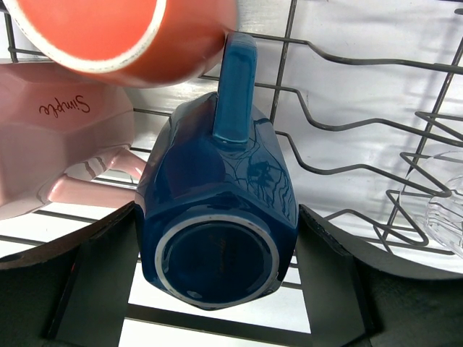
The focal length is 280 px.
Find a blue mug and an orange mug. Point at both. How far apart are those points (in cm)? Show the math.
Blue mug: pixel (217, 189), depth ≈ 10.1 cm
Orange mug: pixel (124, 36), depth ≈ 9.3 cm
Offset in the image plane ≈ 5.9 cm
Depth offset = 10.1 - 9.3 = 0.8 cm
Straight-line distance = √(offset in the image plane² + depth offset²) = √(5.9² + 0.8²) = 6.0 cm
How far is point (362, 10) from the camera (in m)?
0.19
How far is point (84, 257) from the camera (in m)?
0.09
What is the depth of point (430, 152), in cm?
22.2
